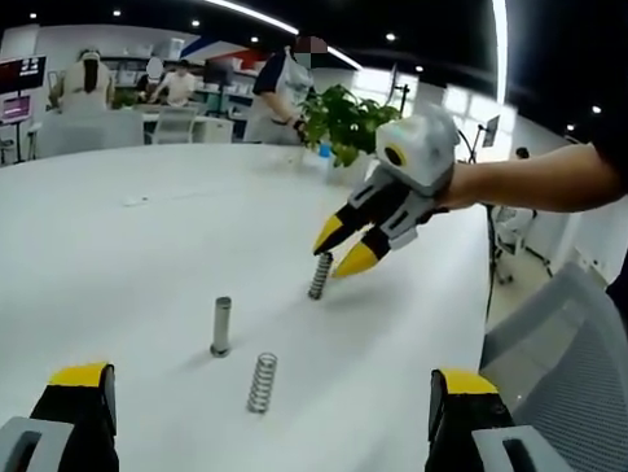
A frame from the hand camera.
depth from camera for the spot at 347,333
26.8 centimetres, roughly.

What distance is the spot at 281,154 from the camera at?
It's about 123.1 centimetres away.

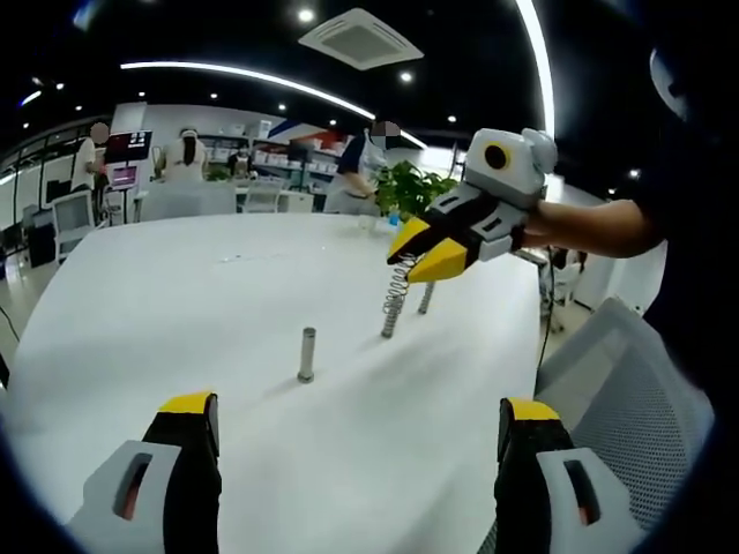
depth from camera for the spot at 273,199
282.3 centimetres, roughly.

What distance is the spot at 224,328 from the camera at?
It's about 26.1 centimetres away.

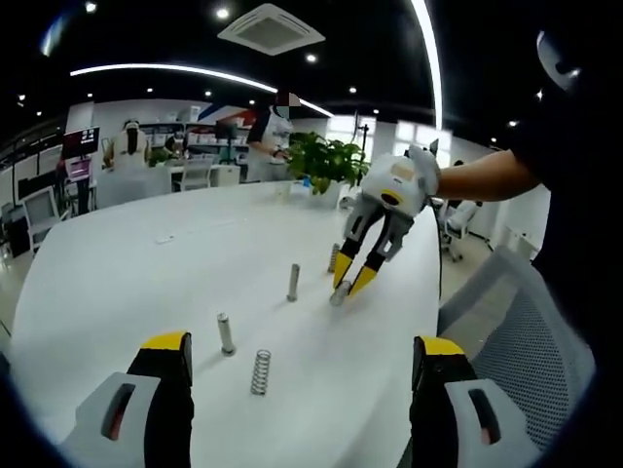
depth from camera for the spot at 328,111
484.3 centimetres, roughly.

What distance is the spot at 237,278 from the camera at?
It's about 33.7 centimetres away.

